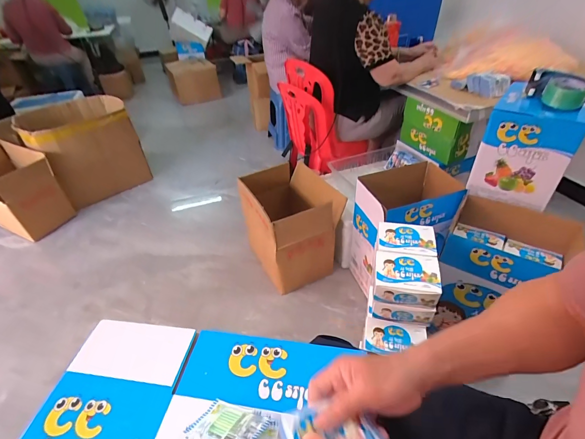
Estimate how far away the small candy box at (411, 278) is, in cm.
76.2
